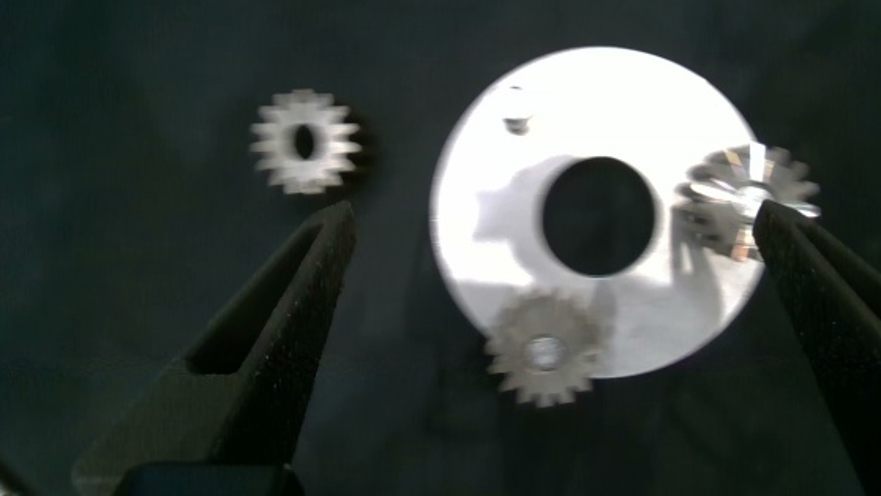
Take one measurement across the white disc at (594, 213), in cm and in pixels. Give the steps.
True span ≈ 13.4 cm
Edges: (584, 49), (604, 376)
Span in pixels = sqrt((604 - 584)^2 + (376 - 49)^2) = 328 px
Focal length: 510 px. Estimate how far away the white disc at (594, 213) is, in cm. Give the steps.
Distance from the camera = focal length * true span / span in pixels = 510 * 13.4 / 328 = 20.8 cm
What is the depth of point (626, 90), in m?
0.203
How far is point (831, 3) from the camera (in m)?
0.198
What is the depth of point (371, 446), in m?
0.237
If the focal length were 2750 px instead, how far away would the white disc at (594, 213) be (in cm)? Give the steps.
Distance from the camera = focal length * true span / span in pixels = 2750 * 13.4 / 328 = 112.3 cm
